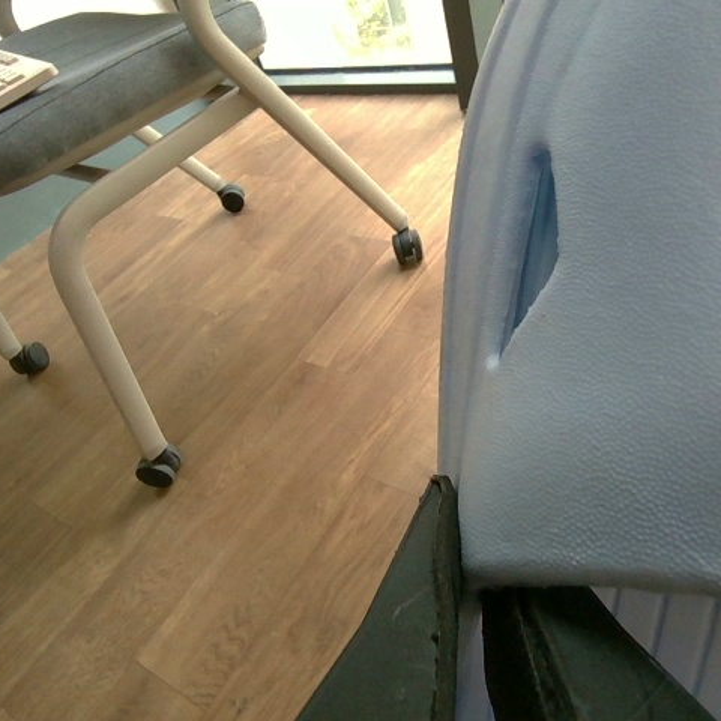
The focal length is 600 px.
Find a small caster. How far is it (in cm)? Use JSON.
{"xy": [159, 472], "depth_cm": 77.7}
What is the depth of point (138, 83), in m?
0.627
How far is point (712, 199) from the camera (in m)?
0.063
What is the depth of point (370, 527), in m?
0.690
